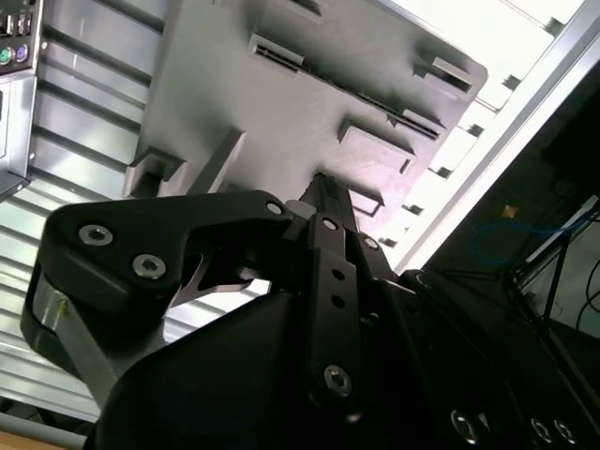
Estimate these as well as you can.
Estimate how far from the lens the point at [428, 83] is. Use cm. 26.1 cm
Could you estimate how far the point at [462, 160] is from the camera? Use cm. 29.7 cm
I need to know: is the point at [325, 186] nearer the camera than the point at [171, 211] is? no
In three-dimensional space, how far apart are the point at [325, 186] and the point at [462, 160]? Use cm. 18.6 cm
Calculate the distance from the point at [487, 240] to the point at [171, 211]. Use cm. 136.2 cm
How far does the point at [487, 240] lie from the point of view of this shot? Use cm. 127.2 cm
